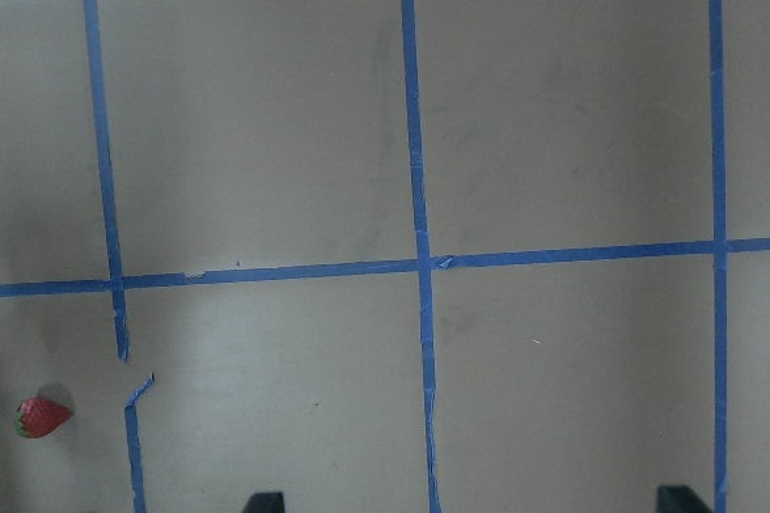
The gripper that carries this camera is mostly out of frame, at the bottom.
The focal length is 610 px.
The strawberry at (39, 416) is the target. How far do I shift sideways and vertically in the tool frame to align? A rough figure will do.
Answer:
left: 31 cm; down: 8 cm
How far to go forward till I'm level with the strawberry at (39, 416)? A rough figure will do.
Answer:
30 cm
